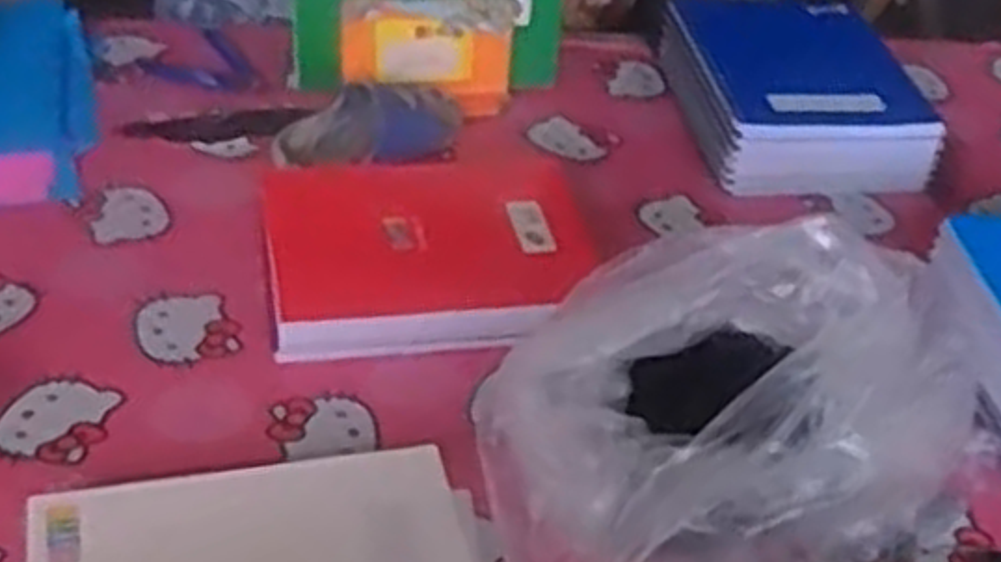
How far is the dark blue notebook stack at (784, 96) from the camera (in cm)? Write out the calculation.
Endpoints: (676, 100), (928, 100)
True size ≈ 25.2 cm
Size in the image = 928 - 676 = 252 px
Focal length ≈ 1290 px
Distance = focal length · true size / size in the image = 1290 · 25.2 / 252 = 129.0 cm
